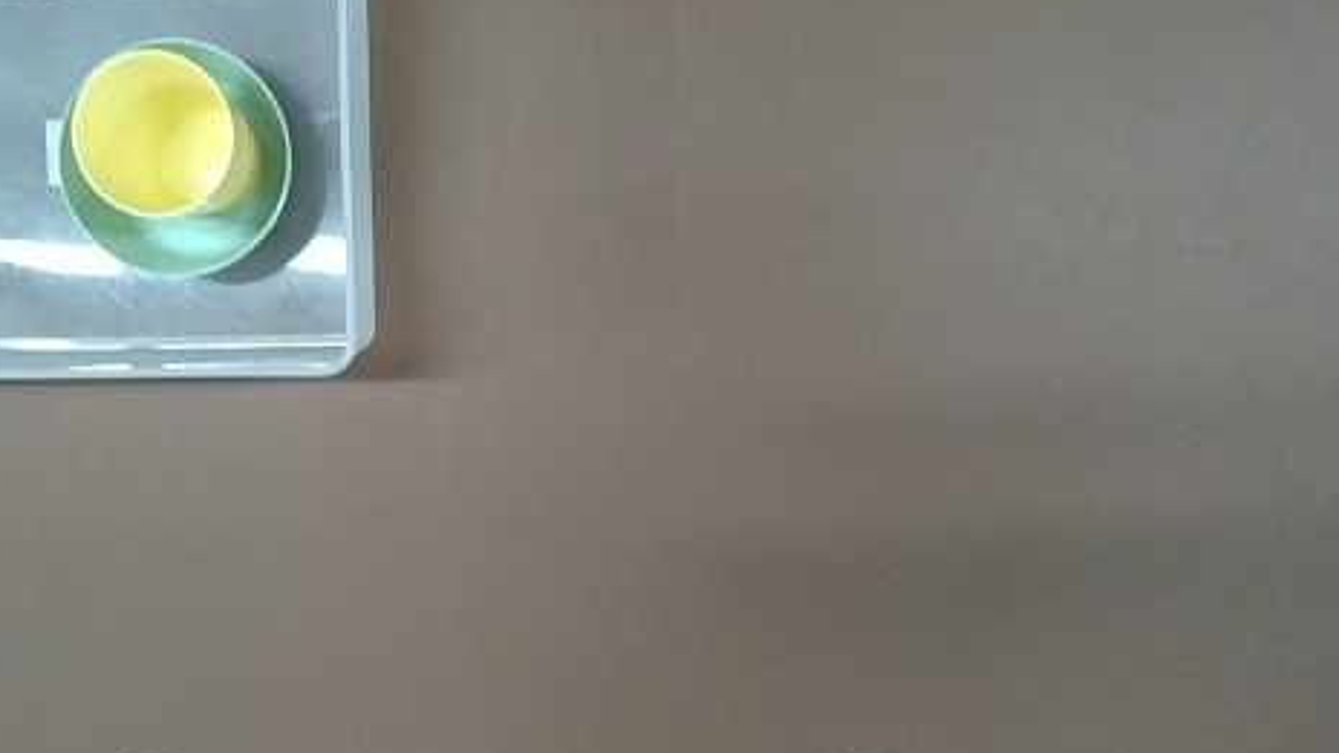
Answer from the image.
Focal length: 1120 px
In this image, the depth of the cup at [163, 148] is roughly 55 cm.
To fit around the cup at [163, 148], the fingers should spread 8 cm.
